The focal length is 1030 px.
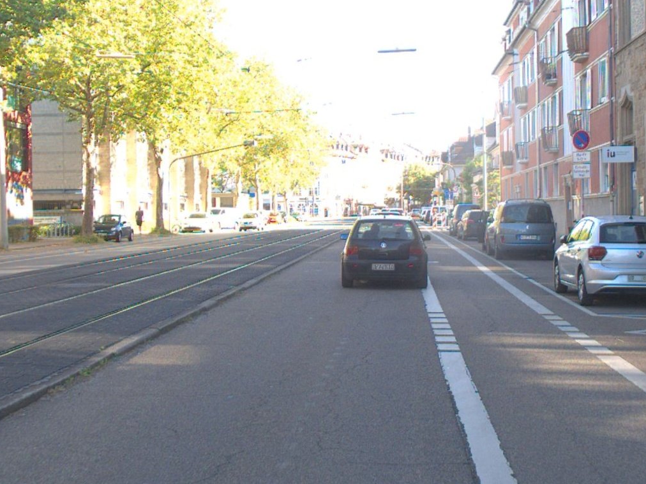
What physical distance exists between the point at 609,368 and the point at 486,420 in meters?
2.91

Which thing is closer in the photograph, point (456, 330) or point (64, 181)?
point (456, 330)

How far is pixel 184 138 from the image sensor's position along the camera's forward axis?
70.8 m

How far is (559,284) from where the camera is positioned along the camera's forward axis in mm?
19722

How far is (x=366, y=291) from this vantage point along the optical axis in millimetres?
19417

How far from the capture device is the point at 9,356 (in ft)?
33.1

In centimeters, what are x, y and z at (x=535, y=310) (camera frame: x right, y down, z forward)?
(328, 101, 1586)

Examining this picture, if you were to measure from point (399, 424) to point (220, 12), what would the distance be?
64036mm

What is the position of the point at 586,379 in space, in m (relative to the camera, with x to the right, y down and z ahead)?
(2.42, 1.21, 9.45)

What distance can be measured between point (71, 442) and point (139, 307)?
813 centimetres

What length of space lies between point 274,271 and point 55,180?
48340mm

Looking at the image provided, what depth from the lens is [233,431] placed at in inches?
286

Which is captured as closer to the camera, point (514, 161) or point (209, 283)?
point (209, 283)

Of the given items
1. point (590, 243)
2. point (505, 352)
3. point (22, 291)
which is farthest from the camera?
point (22, 291)

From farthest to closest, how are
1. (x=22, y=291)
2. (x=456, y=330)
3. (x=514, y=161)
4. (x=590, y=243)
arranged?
1. (x=514, y=161)
2. (x=22, y=291)
3. (x=590, y=243)
4. (x=456, y=330)

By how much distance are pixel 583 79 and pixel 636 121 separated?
9.57 m

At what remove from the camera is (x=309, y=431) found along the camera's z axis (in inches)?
286

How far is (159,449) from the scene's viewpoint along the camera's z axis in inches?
266

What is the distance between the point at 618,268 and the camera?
16.4 meters

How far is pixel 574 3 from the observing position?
138 ft

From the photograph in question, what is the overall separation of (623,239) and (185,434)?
1118 cm

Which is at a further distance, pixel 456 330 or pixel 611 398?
pixel 456 330

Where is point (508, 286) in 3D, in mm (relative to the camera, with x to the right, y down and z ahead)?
(3721, 841, 20609)
